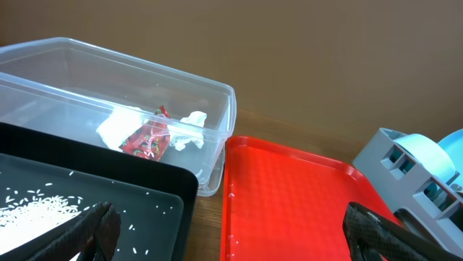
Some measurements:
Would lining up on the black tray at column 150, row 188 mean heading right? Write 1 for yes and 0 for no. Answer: 0
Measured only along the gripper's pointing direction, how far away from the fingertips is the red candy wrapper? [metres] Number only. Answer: 0.213
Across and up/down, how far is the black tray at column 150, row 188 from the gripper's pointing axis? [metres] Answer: left: 0.108, down: 0.131
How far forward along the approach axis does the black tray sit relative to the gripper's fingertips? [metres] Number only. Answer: 0.173
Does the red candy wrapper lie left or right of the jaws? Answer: left
